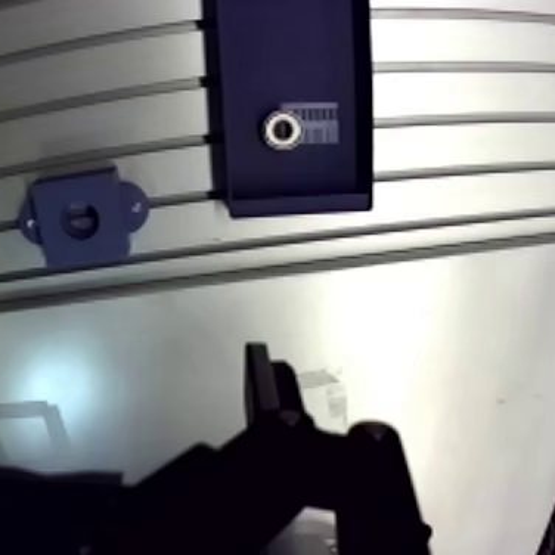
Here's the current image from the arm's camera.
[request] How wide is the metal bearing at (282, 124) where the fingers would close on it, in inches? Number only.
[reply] 1.3
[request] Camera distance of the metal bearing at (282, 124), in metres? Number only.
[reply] 0.463
